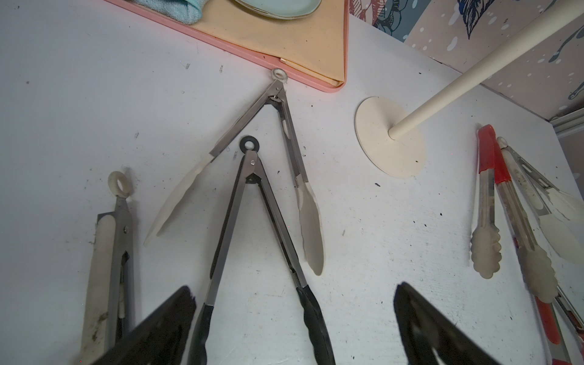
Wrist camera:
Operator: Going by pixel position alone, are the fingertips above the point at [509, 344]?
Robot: Yes
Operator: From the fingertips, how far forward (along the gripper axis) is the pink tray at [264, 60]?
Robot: 10.5 inches
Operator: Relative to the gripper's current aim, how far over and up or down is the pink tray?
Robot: Left: 1.4 inches; up: 3.8 inches
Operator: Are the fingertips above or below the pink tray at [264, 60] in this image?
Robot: Below
